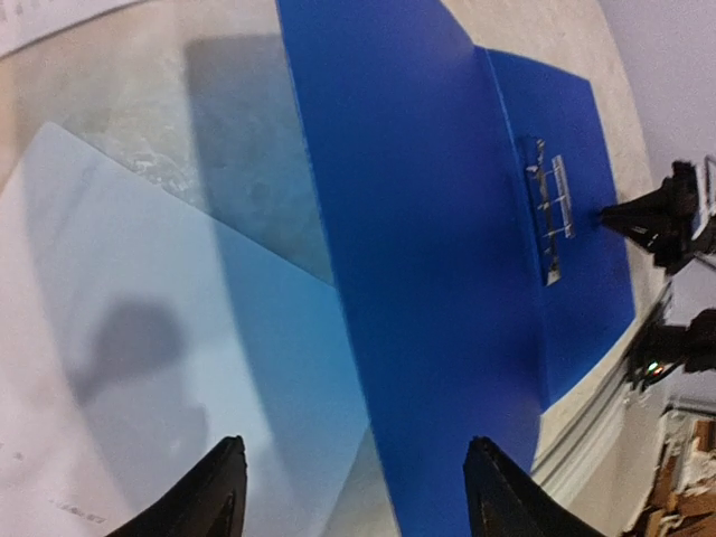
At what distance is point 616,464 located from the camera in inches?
16.75

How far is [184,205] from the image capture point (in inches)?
5.92

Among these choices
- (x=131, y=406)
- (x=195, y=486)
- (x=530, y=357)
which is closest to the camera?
(x=195, y=486)

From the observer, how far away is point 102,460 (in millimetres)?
124

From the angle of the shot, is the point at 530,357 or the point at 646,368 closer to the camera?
the point at 530,357

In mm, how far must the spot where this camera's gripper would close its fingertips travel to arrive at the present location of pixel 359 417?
105

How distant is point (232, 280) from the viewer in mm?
161

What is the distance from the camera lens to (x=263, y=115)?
17.1cm

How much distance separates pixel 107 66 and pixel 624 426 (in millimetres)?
674

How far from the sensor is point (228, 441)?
3.44 inches

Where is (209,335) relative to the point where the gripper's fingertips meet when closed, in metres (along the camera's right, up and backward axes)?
(-0.063, 0.021, -0.062)

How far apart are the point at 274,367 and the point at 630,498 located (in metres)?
0.771

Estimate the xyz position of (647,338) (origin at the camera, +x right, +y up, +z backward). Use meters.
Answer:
(0.435, -0.113, -0.445)

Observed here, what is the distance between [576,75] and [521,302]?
1.005 ft

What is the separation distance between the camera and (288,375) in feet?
0.568

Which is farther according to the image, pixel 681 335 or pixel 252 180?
pixel 681 335

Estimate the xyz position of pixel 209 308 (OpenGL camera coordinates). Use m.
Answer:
(-0.063, -0.020, -0.156)

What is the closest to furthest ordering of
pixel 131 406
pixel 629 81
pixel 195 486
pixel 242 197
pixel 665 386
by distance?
pixel 195 486, pixel 131 406, pixel 242 197, pixel 629 81, pixel 665 386

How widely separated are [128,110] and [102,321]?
0.091m

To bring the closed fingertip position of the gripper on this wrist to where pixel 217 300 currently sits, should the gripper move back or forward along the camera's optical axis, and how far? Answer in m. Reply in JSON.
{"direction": "forward", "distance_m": 0.065}

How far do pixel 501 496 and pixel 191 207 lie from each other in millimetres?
152

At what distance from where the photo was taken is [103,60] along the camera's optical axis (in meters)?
0.129

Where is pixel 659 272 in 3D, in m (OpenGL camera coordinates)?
(0.536, -0.017, -0.524)

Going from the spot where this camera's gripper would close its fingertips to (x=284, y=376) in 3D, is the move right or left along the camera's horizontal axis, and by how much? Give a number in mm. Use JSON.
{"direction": "left", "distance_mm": 34}

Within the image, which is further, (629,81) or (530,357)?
(629,81)

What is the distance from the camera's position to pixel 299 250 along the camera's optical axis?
18.0cm

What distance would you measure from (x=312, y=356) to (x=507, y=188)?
0.619 ft
